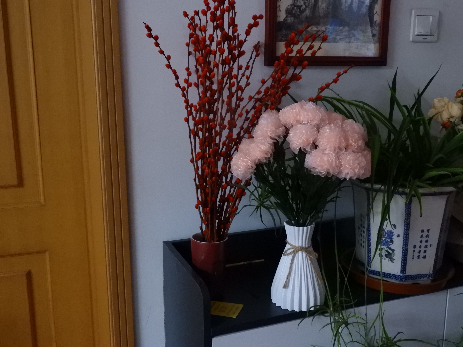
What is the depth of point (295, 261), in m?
1.07
